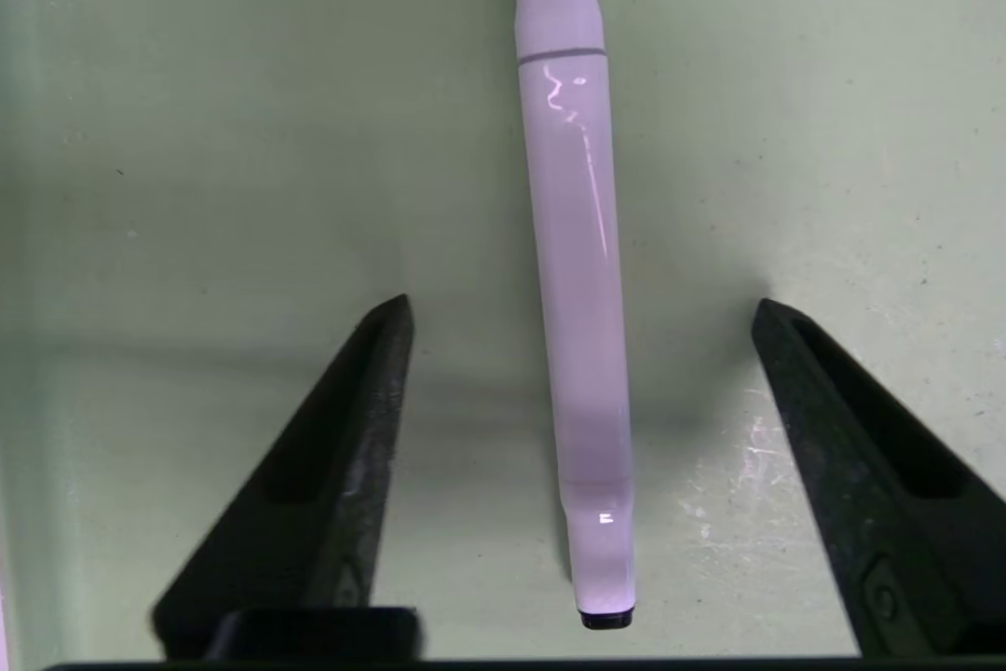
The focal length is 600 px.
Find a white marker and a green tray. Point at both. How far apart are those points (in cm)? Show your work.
White marker: pixel (573, 186), depth ≈ 11.0 cm
Green tray: pixel (219, 186), depth ≈ 12.4 cm
Gap in the image plane ≈ 7.3 cm
Depth gap = 12.4 − 11.0 = 1.4 cm
Total distance = √(gap in the image plane² + depth gap²) = √(7.3² + 1.4²) = 7.4 cm
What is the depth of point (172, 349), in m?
0.132
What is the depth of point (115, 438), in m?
0.137
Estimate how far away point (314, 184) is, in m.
0.124
